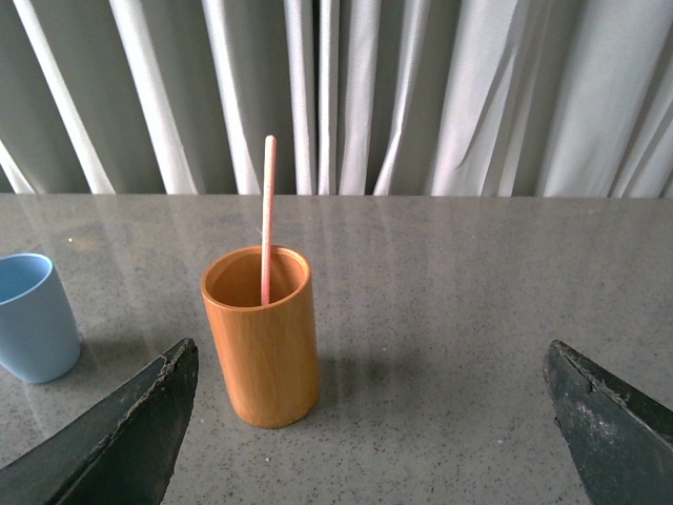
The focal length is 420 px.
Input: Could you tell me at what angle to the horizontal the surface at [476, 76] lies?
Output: Approx. 87°.
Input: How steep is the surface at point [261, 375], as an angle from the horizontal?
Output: Approx. 90°.
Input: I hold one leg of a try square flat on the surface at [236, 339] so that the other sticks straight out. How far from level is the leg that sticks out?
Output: Approx. 1°.
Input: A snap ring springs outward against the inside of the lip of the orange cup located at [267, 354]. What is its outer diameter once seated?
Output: Approx. 7.6cm.
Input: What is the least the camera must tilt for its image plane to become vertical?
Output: Approx. 33°.
